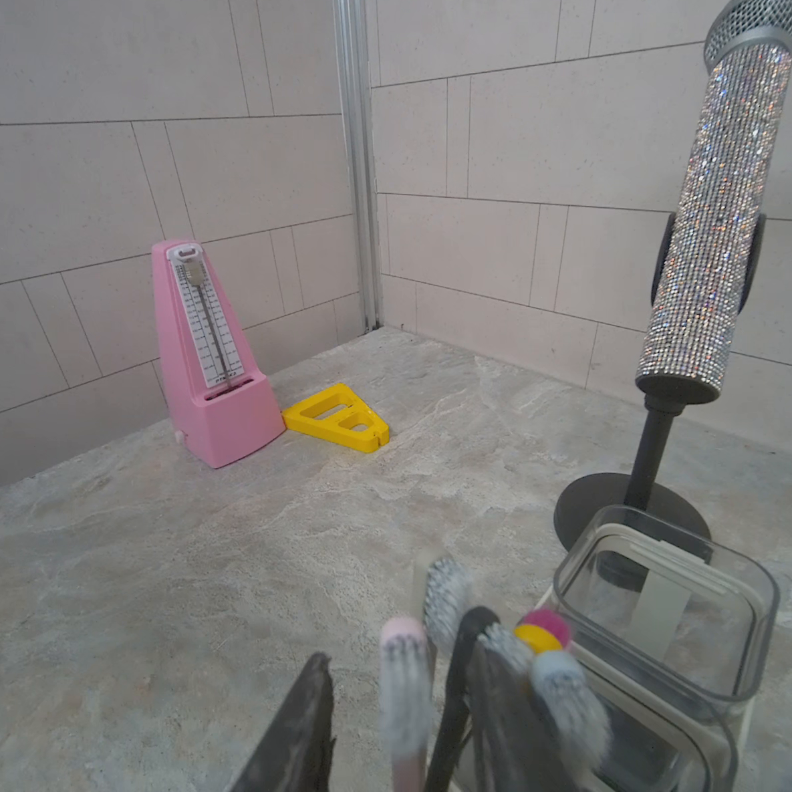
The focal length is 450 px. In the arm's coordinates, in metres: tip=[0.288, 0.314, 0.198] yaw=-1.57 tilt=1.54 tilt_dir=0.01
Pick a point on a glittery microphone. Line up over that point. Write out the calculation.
Glittery microphone: at (762, 30)
Going straight down, the gripper lands at: (403, 671)
Offset right in the picture ≈ 0.197 m
Offset up in the picture ≈ 0.243 m
Picture right, in the arm's axes = (cos(yaw), sin(yaw)) = (cos(-1.57), sin(-1.57)) = (0.001, -1.000)
Picture up, in the arm's axes = (-sin(yaw), cos(yaw)) = (1.000, 0.001)
Move = offset right × picture right + offset up × picture up = 0.197 × (0.001, -1.000) + 0.243 × (1.000, 0.001) = (0.243, -0.197) m
Target = tip + move = (0.288, 0.314) + (0.243, -0.197) = (0.531, 0.117) m
Distance to move = √(0.243² + (-0.197)²) = 0.313 m
Lined up before moving (within 0.02 m)? 0.313 ≥ 0.02, so no
